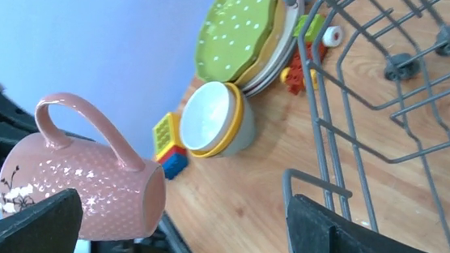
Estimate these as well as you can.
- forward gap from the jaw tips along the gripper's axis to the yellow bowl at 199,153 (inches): 10.3
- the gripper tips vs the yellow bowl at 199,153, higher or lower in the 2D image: lower
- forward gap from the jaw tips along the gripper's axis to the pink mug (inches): 2.6
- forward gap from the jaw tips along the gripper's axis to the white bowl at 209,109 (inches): 12.5
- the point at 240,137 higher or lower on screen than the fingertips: higher
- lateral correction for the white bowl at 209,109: right
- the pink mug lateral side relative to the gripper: left
